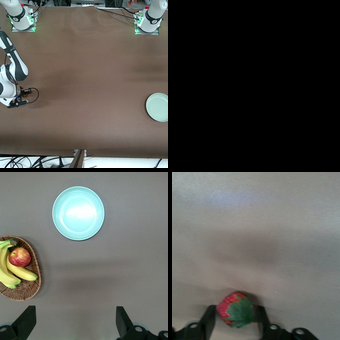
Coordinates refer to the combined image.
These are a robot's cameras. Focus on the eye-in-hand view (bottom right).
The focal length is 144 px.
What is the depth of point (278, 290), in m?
0.143
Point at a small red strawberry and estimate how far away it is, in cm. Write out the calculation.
Position in the image: (232, 308)
Edges: (225, 297), (248, 324)
Size in the image = √((248 − 225)² + (324 − 297)²) = 35 px
Real size ≈ 3.2 cm
Distance from the camera = focal length × real size ÷ size in the image = 144 × 3.2 ÷ 35 = 13.2 cm
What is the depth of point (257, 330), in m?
0.159
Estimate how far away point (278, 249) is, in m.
0.130
